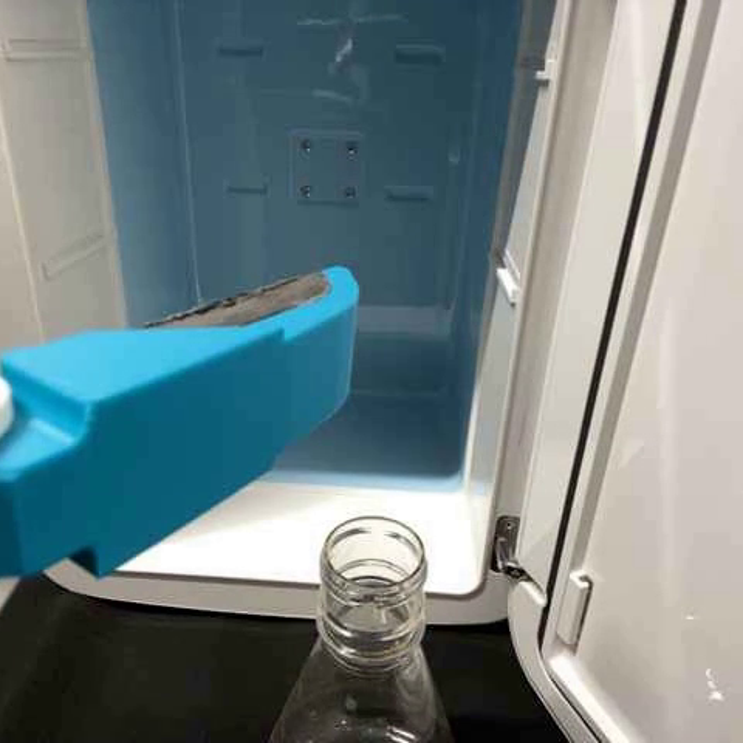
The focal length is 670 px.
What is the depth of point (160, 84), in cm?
40.1
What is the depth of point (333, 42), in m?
0.402
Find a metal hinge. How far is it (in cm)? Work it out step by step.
Location: (505, 533)
Opposite edges: (508, 516), (508, 576)
Size in the image = 576 − 516 = 60 px
Actual size ≈ 2.9 cm
Distance = focal length × actual size ÷ size in the image = 670 × 2.9 ÷ 60 = 32.4 cm
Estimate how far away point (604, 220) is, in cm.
24.8
